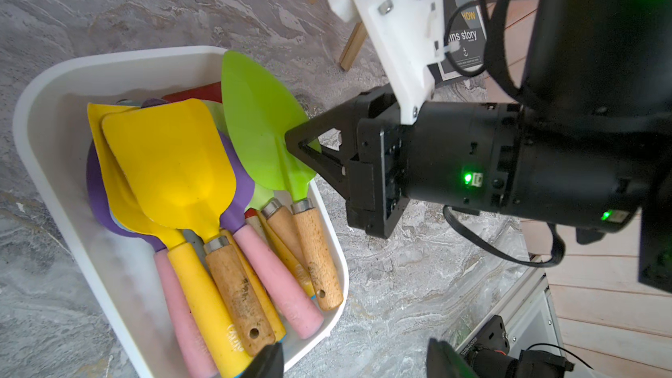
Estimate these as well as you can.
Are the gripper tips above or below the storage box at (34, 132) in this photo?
below
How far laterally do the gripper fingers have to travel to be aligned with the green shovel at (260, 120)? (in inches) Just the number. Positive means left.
2.6
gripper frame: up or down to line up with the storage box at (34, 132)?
up
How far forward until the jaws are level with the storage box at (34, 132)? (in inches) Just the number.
3.7
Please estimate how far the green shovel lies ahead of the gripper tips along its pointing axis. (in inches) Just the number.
5.2
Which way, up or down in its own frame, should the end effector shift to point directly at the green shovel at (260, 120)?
up
